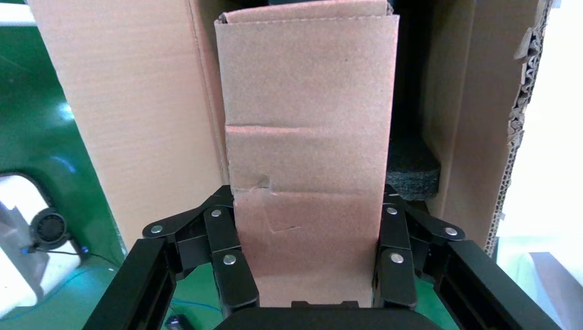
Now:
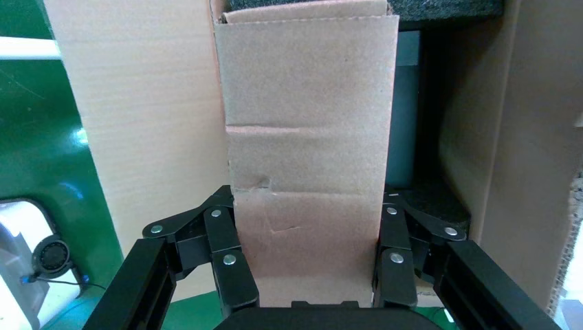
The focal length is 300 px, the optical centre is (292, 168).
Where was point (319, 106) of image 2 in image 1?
moved
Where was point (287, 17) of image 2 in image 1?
moved
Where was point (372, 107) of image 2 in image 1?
moved
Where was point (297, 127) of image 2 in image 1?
moved
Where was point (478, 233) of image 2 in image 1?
[446, 179]
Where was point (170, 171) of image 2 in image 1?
[152, 129]
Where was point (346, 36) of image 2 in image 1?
moved
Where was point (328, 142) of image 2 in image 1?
moved
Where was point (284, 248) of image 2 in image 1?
moved
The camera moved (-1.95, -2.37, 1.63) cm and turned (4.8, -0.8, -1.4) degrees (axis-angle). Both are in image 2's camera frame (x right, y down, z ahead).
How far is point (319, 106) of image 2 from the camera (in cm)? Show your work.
Same point in image 1: it moved, so can't triangulate
Depth by eye ≈ 9.9 cm
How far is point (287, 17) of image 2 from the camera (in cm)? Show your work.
Same point in image 1: it moved, so can't triangulate
Depth by eye ≈ 9.0 cm
